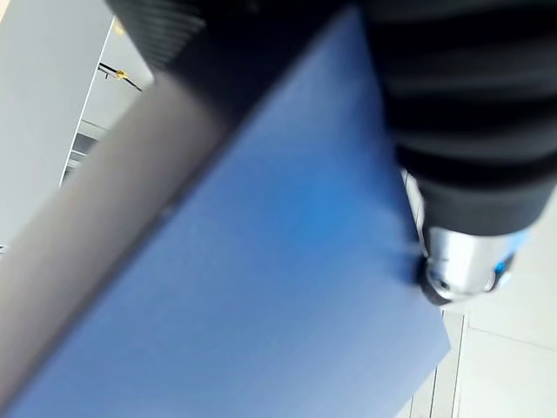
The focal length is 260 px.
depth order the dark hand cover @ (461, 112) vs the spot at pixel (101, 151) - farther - the spot at pixel (101, 151)
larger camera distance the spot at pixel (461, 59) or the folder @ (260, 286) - the folder @ (260, 286)
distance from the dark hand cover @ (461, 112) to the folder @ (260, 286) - 2.0 inches
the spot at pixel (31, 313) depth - 1.9 inches
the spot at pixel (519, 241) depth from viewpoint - 2.5 inches
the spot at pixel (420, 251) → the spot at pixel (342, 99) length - 2.3 inches
